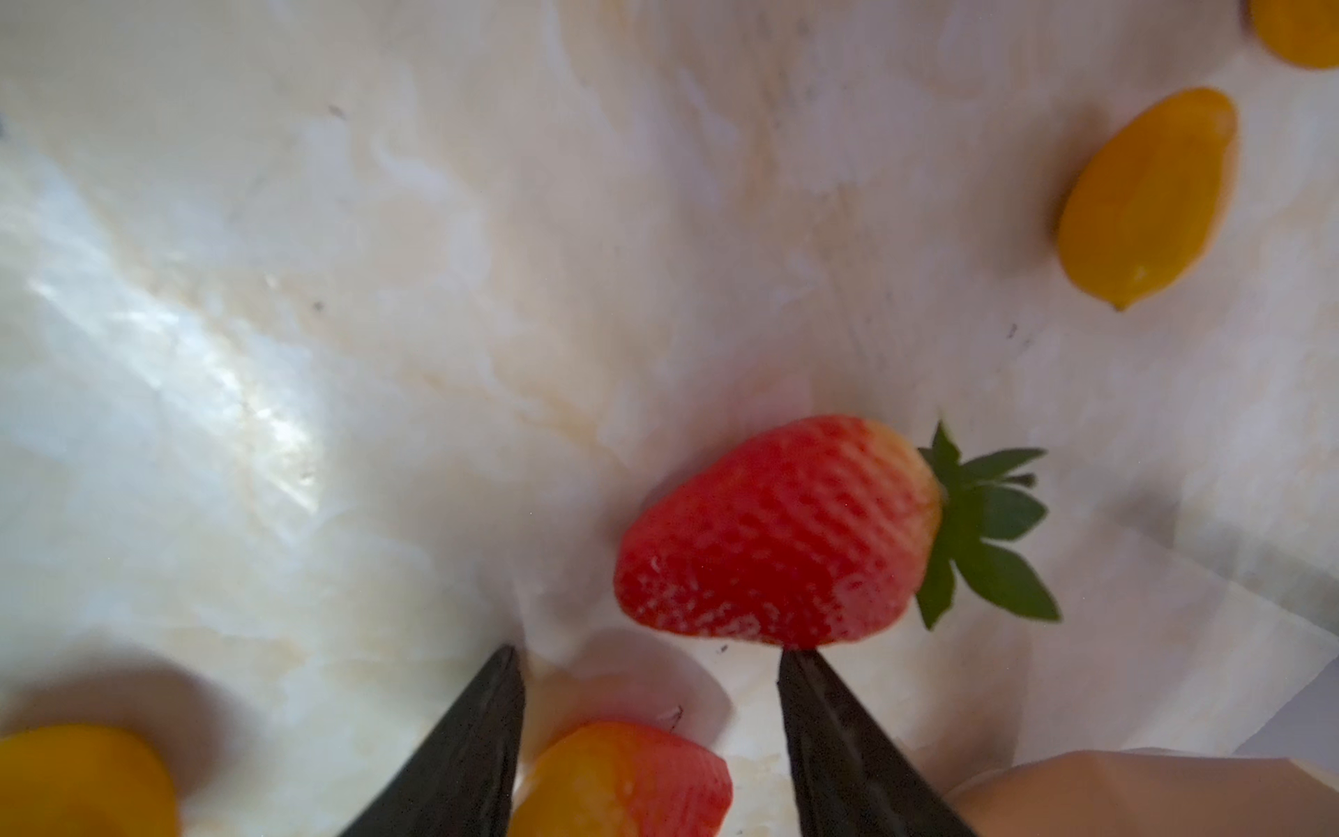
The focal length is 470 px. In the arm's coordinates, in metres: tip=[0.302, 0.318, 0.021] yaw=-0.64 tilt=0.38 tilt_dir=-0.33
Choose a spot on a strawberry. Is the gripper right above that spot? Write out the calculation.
Strawberry: pixel (621, 780)
Spot straight below the gripper: (642, 638)
Error right in the picture ≈ -0.009 m
Error up in the picture ≈ -0.018 m
Picture right, in the arm's axes = (cos(yaw), sin(yaw)) = (cos(-0.64), sin(-0.64)) = (0.802, -0.597)
Picture up, in the arm's axes = (-sin(yaw), cos(yaw)) = (0.597, 0.802)
Move = error right × picture right + error up × picture up = -0.009 × (0.802, -0.597) + (-0.018) × (0.597, 0.802) = (-0.018, -0.009) m
Target = tip + move = (0.302, 0.318) + (-0.018, -0.009) = (0.284, 0.309) m
Length of the move = √((-0.018)² + (-0.009)²) = 0.02012 m
Lined up (within 0.02 m)? 0.02012 ≥ 0.02, so no
